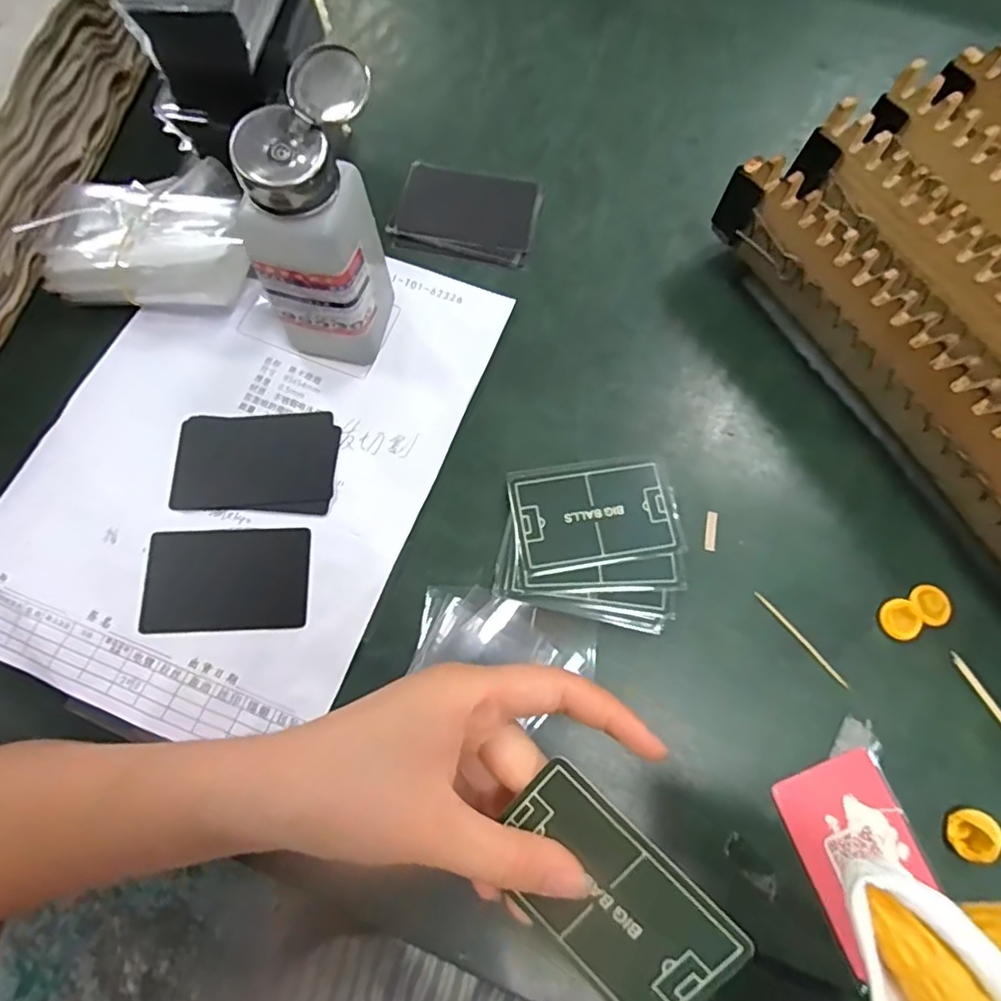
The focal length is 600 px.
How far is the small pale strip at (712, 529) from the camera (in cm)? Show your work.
Endpoints: (712, 511), (709, 552)
Actual size ~ 2.3 cm
Size in the image = sqrt((712 - 709)**2 + (552 - 511)**2) = 41 px
Depth = focal length * actual size / size in the image = 600 * 2.3 / 41 = 33.7 cm
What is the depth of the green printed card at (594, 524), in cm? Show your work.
Endpoints: (514, 527), (674, 501)
Actual size ~ 8.8 cm
Size in the image = sqrt((674 - 514)**2 + (527 - 501)**2) = 162 px
Depth = focal length * actual size / size in the image = 600 * 8.8 / 162 = 32.6 cm
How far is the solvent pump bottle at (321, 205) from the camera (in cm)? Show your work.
Endpoints: (317, 44), (350, 364)
Actual size ~ 16.1 cm
Size in the image = sqrt((350 - 317)**2 + (364 - 44)**2) = 322 px
Depth = focal length * actual size / size in the image = 600 * 16.1 / 322 = 30.0 cm
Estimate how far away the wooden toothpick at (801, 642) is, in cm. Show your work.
Endpoints: (755, 591), (848, 689)
Actual size ~ 7.1 cm
Size in the image = sqrt((848 - 755)**2 + (689 - 591)**2) = 135 px
Depth = focal length * actual size / size in the image = 600 * 7.1 / 135 = 31.6 cm
